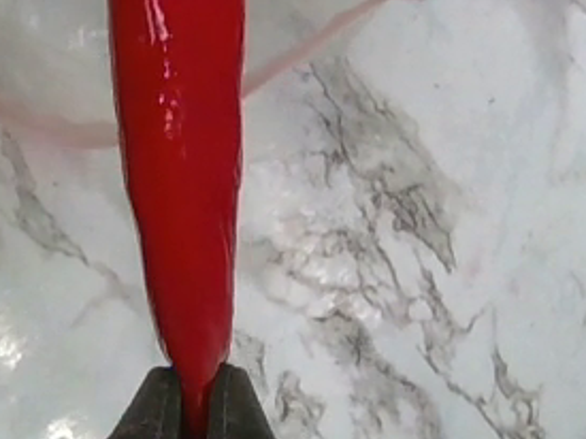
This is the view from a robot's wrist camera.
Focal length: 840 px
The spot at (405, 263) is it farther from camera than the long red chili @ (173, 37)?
yes

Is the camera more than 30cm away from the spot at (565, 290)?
yes

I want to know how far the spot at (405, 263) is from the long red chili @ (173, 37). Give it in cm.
approx 20.5cm

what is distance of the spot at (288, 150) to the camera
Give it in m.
I'd say 0.332m.

